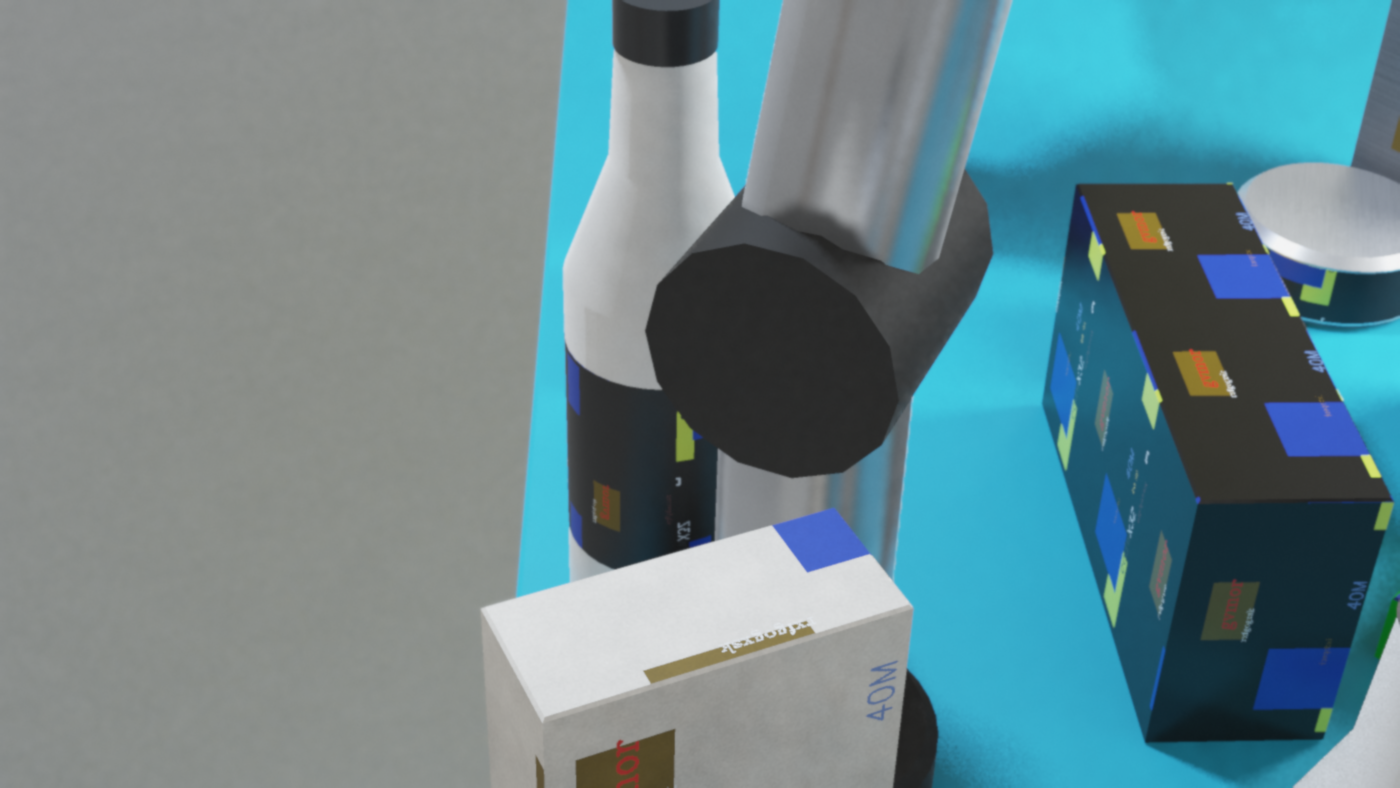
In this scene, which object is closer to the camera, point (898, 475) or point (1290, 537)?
point (898, 475)

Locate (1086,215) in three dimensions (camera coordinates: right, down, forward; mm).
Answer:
(138, -64, 711)

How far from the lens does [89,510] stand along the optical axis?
211.2 cm

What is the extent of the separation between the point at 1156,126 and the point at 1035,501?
0.999 ft

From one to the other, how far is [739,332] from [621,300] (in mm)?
106

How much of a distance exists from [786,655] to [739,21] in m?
0.675

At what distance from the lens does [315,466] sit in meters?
2.180

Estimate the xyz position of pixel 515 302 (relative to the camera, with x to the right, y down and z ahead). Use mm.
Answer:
(-226, -112, 2445)

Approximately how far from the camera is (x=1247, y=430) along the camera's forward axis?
1.996ft

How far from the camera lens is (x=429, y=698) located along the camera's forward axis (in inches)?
74.86

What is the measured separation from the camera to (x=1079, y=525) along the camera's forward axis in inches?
28.54

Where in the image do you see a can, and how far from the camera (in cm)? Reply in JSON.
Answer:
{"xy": [1331, 240], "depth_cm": 82.3}

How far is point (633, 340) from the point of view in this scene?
586 mm

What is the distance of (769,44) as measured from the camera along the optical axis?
40.63 inches

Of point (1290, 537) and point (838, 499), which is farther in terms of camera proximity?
point (1290, 537)

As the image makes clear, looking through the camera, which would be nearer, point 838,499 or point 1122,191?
point 838,499

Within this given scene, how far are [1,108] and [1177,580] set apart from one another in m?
2.517

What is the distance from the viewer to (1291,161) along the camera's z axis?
0.946m
